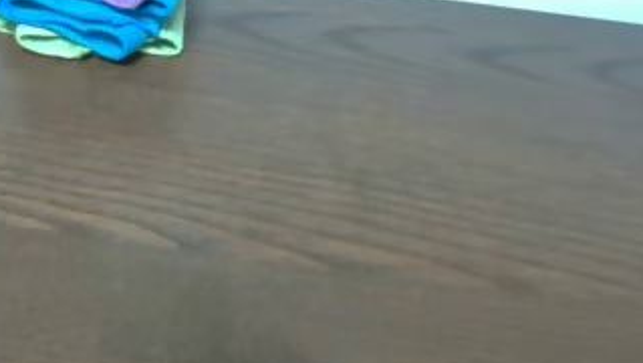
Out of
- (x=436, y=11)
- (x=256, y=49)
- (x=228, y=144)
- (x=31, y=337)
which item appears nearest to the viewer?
(x=31, y=337)

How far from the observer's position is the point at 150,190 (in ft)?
1.129

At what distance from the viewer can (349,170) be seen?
393 millimetres

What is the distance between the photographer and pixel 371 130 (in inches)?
16.95

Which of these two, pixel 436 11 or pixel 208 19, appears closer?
pixel 208 19

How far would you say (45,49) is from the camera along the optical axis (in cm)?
42.5

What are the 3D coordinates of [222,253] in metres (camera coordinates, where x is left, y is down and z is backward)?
(0.049, 0.035, -0.321)

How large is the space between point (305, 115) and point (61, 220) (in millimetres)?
176

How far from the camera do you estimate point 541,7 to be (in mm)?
641

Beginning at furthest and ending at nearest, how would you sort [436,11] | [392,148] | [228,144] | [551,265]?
[436,11], [392,148], [228,144], [551,265]

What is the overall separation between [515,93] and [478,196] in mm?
135

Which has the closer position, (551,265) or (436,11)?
(551,265)

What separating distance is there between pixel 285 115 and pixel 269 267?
134 mm

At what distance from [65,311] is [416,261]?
6.90 inches

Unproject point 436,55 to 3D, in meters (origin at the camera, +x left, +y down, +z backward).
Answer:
(-0.084, -0.096, -0.527)

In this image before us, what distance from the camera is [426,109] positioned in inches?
18.21

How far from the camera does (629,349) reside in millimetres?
330

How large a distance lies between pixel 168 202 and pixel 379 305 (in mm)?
120

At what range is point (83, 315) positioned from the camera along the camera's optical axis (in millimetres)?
273

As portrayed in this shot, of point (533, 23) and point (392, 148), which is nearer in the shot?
point (392, 148)

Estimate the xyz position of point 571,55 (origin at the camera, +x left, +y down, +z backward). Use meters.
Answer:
(-0.195, -0.100, -0.570)

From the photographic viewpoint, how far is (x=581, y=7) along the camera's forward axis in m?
0.643

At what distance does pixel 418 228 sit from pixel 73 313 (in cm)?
18.6
